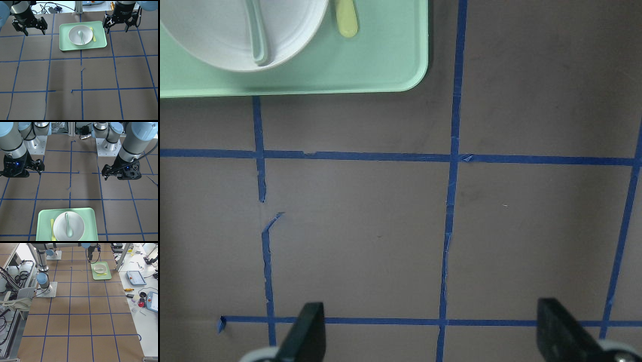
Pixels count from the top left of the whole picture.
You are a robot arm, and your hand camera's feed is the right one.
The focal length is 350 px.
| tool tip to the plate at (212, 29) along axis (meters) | 0.255 |
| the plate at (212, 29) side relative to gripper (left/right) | left |
